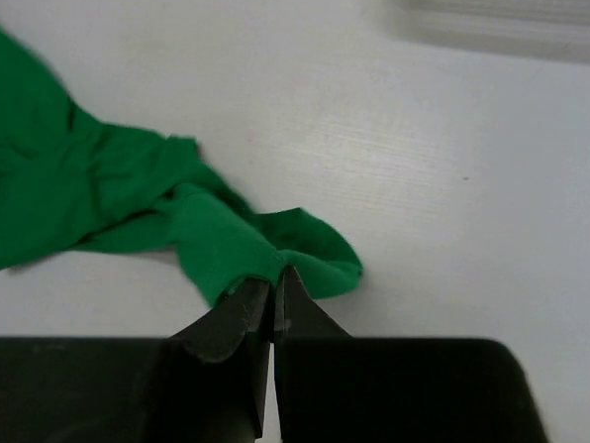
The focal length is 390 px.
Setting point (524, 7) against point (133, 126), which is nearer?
point (524, 7)

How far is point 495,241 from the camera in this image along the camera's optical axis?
32.6 cm

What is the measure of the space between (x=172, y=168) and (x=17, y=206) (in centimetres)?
19.7

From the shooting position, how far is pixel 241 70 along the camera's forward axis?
0.396 metres

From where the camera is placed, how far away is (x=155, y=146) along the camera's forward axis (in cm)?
40.1

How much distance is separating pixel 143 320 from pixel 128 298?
2.8cm

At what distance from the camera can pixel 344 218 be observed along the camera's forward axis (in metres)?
0.356

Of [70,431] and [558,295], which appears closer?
[70,431]

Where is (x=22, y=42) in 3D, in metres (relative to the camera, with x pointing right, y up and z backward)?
(-0.329, 0.216, -0.465)

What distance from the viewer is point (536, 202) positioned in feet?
1.057

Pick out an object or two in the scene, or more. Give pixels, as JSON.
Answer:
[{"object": "pinched cloth", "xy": [223, 249]}]

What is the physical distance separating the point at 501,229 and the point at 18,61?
55.8 cm

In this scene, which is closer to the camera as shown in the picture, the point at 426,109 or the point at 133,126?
the point at 426,109

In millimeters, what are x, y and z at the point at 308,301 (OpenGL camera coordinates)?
(4, -21, -103)

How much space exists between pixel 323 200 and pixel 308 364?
32.9 cm

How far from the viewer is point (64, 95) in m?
0.438

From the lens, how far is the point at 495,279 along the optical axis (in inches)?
12.72

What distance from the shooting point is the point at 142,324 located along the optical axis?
1.283ft
